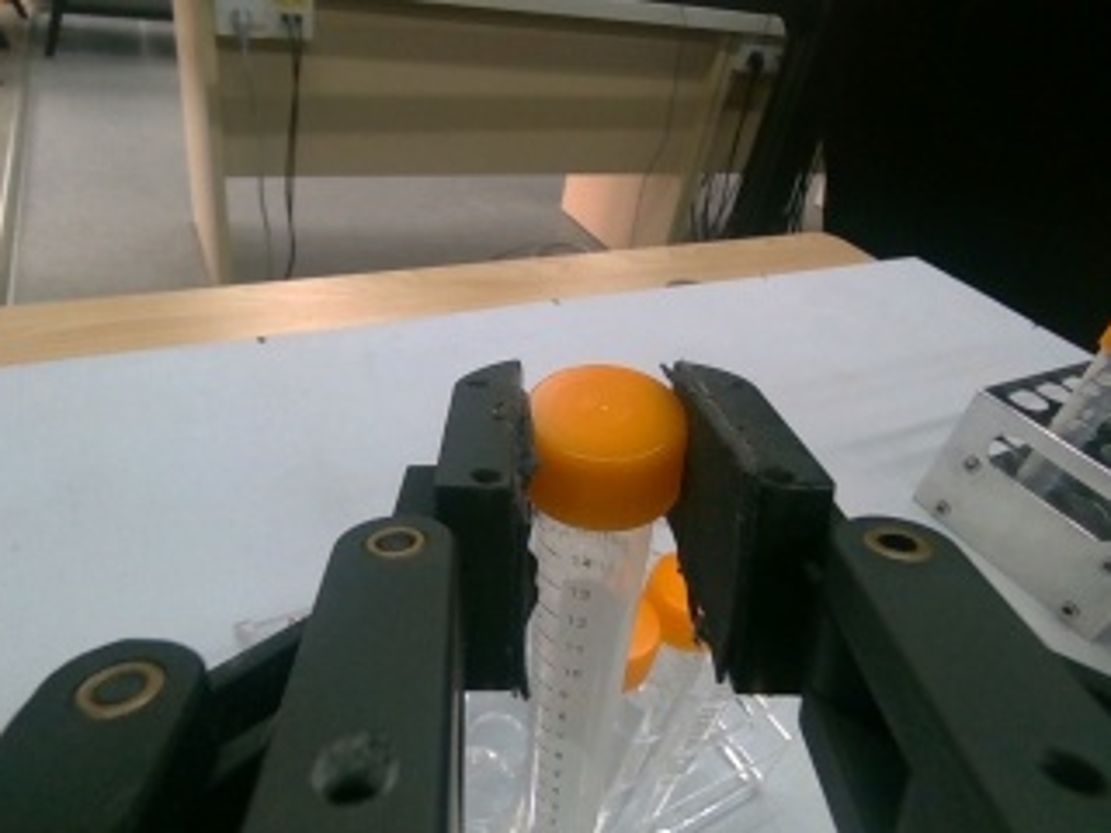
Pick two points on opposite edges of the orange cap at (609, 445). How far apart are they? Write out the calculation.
Physical size ≈ 2.3 cm
Opposite edges: (609, 366), (609, 529)
Size in pixels = 529 - 366 = 163 px
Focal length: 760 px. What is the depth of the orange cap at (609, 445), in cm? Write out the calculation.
Depth = focal length × physical size / size in pixels = 760 × 2.3 / 163 = 10.7 cm
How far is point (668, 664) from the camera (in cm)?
17.2
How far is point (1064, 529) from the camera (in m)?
0.341
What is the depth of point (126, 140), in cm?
252.8
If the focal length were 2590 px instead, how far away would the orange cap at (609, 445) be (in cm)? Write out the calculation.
Depth = focal length × physical size / size in pixels = 2590 × 2.3 / 163 = 36.5 cm
